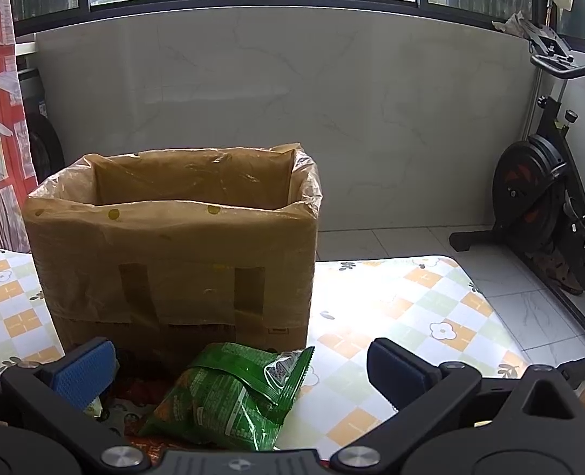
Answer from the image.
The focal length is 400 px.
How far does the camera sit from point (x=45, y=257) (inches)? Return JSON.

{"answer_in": 13.9}

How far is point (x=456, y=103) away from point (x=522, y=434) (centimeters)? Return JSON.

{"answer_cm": 184.0}

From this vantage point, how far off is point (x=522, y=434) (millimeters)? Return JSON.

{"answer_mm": 58}

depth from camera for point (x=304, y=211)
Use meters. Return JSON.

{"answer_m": 0.350}

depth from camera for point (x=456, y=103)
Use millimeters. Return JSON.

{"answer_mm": 1637}

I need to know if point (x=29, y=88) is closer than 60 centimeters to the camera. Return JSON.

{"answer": false}

